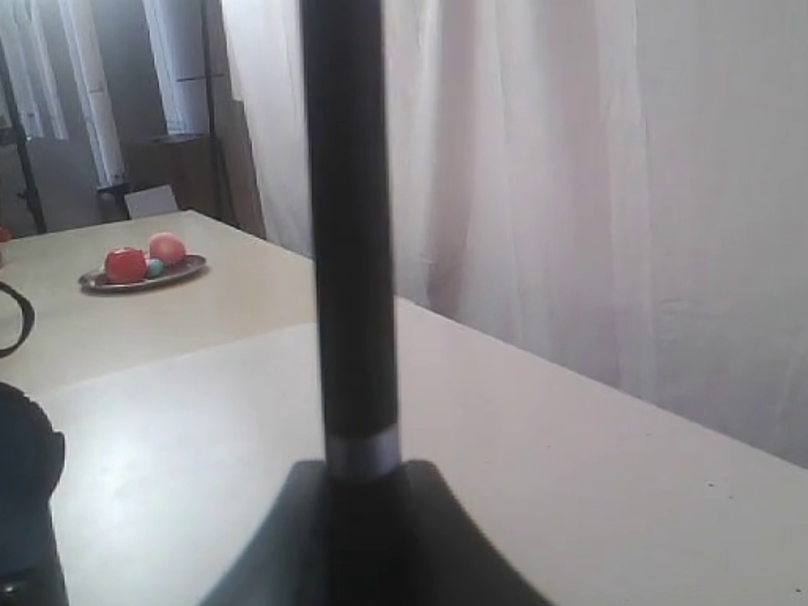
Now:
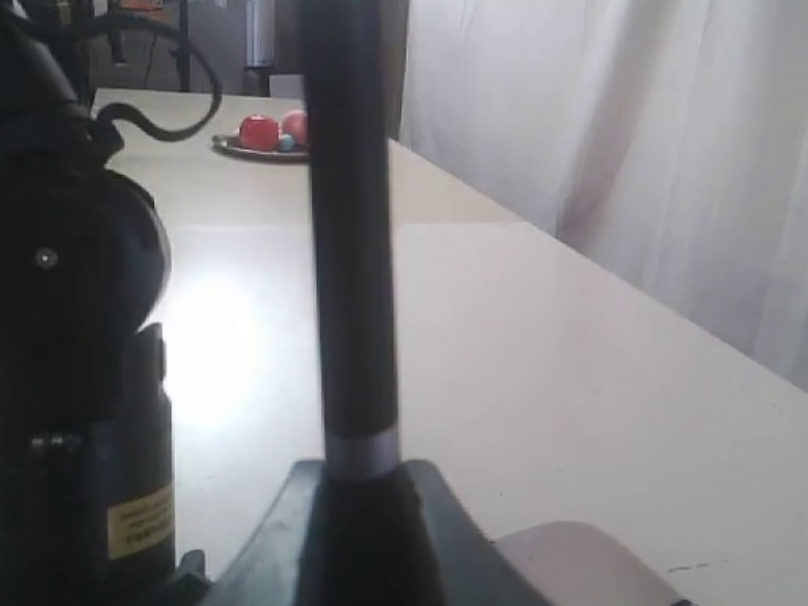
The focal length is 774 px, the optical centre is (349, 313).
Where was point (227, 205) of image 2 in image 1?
[109, 349]
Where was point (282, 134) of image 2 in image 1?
[150, 259]
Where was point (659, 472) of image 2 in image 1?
[560, 525]
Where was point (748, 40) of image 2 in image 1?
[542, 106]
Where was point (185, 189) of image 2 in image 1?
[62, 342]
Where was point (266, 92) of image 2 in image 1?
[126, 213]
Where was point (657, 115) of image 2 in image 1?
[485, 181]
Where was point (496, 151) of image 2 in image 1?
hidden
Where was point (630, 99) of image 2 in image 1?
[459, 170]
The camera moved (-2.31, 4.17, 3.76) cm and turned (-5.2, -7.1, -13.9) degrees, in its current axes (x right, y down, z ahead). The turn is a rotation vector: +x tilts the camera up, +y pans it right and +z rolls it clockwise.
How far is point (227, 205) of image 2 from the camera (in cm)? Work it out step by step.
Same point in image 1: (109, 349)
Lens distortion: small
With the camera's turn undone = (109, 349) rotated by (5.2, 7.1, 13.9) degrees = (216, 234)
Disparity in y = 234 - 205 = 29 px
Pixels from centre = 234 - 313 = -79 px
Depth = (focal length * move down - pixels from centre * move ahead) / disparity = (774 * 4.17 - (-79) * 3.76) / 29 = (3227.58 - (-297.04)) / 29 = 3524.62 / 29 = 121.5 cm
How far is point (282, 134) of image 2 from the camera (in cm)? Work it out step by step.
Same point in image 1: (150, 259)
Lens distortion: small
With the camera's turn undone = (150, 259) rotated by (5.2, 7.1, 13.9) degrees = (274, 156)
Disparity in y = 156 - 134 = 22 px
Pixels from centre = 156 - 313 = -157 px
Depth = (focal length * move down - pixels from centre * move ahead) / disparity = (774 * 4.17 - (-157) * 3.76) / 22 = (3227.58 - (-590.32)) / 22 = 3817.9 / 22 = 173.5 cm
